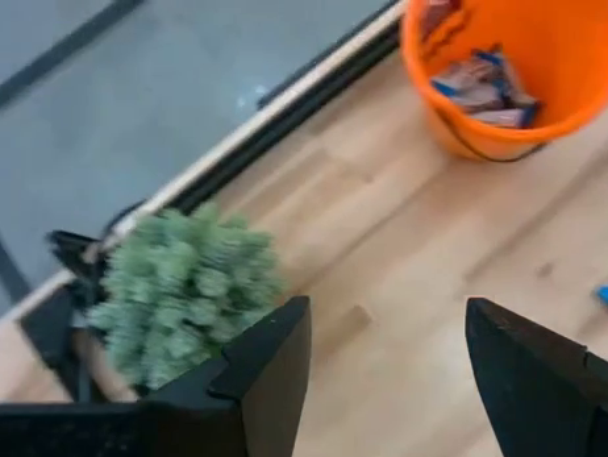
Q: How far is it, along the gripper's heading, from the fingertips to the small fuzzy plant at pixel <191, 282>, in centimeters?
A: 18.5 cm or so.
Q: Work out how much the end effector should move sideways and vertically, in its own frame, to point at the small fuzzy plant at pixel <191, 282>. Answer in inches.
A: The gripper should go 5.0 in to the left and 3.1 in down.
